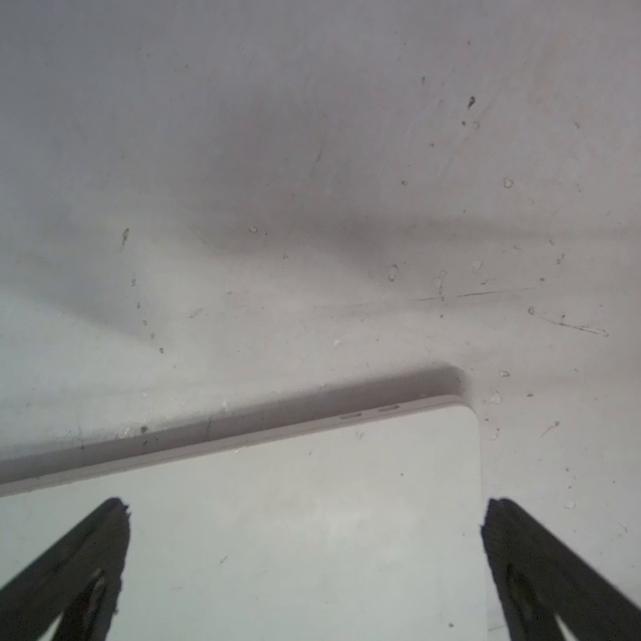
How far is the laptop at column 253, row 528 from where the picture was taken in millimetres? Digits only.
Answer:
139
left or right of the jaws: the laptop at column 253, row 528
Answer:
left
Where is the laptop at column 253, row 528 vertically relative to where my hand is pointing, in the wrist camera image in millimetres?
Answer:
43 down
